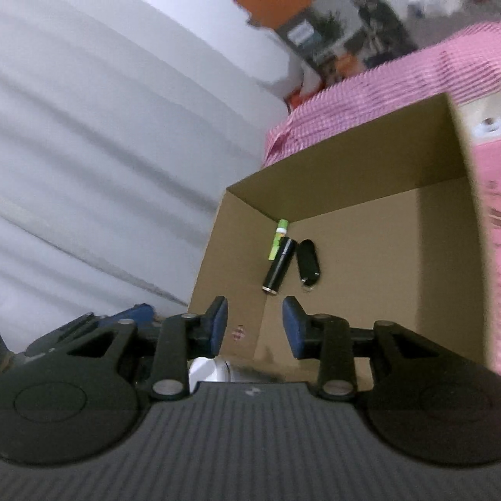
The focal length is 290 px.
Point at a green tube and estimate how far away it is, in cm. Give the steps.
Location: (277, 239)
Edge pixels: (272, 260), (284, 219)
Size in pixels = sqrt((284 - 272)**2 + (260 - 219)**2) = 43 px
Real size ~ 6.8 cm
Depth = focal length * real size / size in pixels = 290 * 6.8 / 43 = 45.9 cm
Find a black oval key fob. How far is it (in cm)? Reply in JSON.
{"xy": [308, 261], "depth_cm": 38.5}
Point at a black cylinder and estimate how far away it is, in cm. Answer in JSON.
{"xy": [280, 266], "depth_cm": 41.8}
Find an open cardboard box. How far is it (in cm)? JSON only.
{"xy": [345, 165], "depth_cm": 32.3}
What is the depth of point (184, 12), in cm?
113.6
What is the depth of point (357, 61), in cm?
97.8
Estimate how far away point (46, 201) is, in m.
0.948
